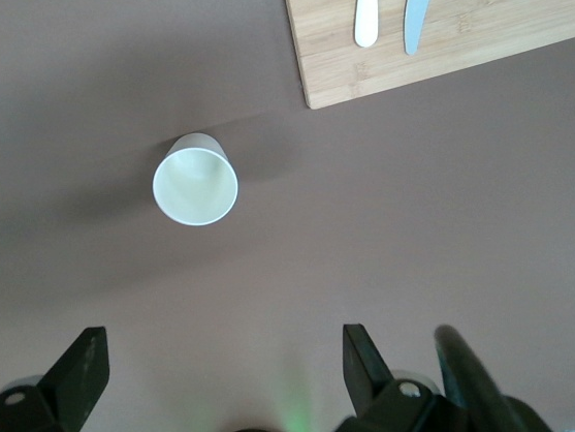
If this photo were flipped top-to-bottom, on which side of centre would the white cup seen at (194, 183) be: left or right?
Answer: left
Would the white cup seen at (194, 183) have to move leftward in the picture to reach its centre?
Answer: no
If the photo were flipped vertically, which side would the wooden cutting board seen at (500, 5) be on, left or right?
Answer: right
